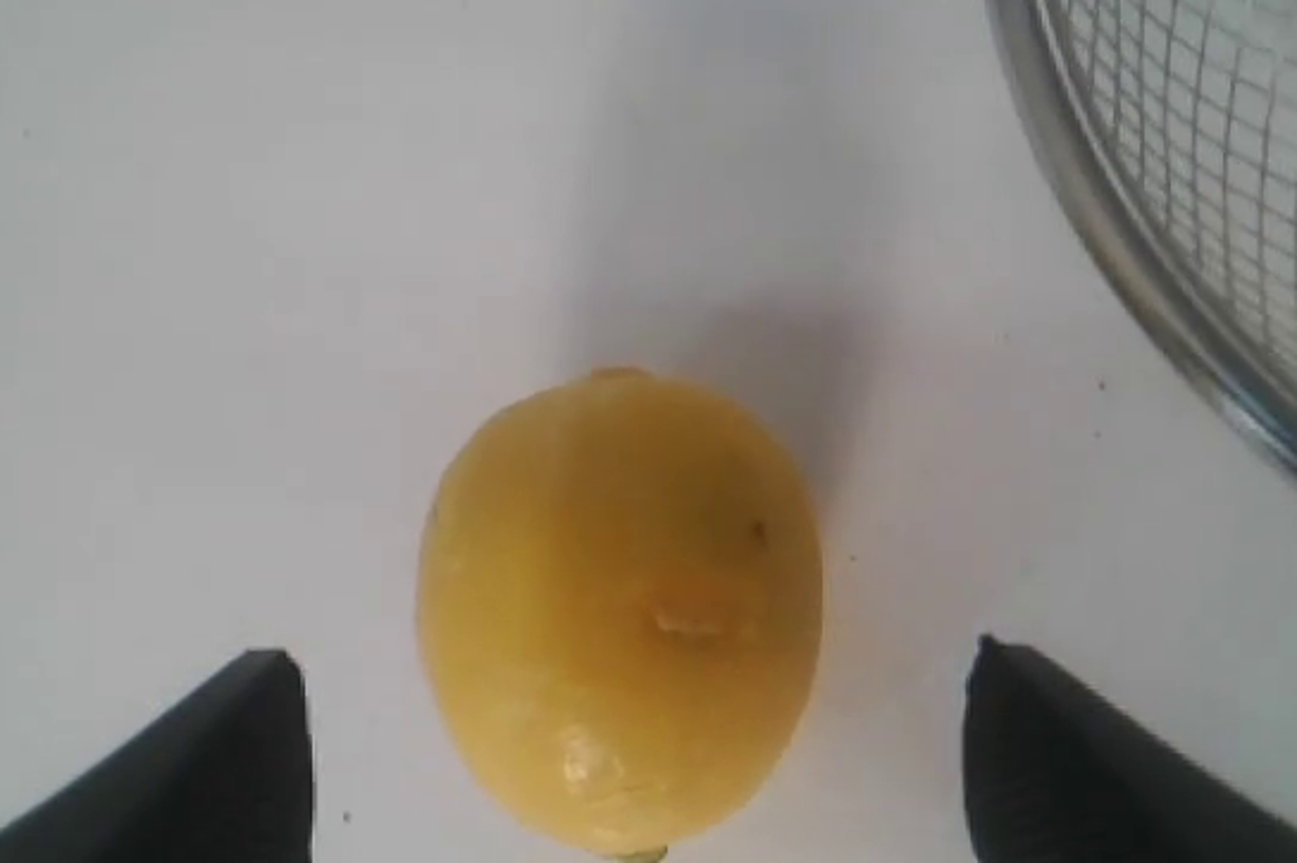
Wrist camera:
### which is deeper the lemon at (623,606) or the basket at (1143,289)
That would be the lemon.

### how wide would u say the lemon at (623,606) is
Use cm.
5.9 cm or so.

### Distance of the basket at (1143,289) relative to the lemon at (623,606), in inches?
About 2.8 in apart.

